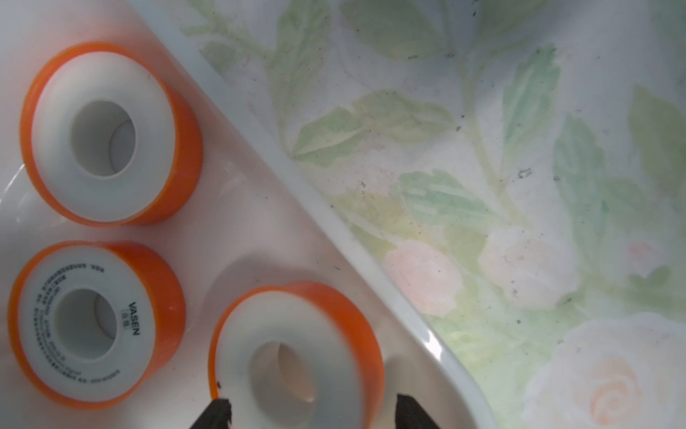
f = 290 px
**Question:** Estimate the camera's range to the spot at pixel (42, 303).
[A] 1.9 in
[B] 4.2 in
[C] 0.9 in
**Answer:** [B] 4.2 in

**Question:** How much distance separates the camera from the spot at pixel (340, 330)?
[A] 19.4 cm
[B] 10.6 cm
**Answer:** [B] 10.6 cm

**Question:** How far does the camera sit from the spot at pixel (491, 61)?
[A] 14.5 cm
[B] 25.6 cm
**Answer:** [A] 14.5 cm

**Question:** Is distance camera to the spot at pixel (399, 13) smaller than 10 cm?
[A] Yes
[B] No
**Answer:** [B] No

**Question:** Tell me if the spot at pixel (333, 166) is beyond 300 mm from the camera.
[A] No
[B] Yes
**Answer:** [A] No

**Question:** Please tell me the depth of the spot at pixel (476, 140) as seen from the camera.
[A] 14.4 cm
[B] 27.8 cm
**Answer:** [A] 14.4 cm

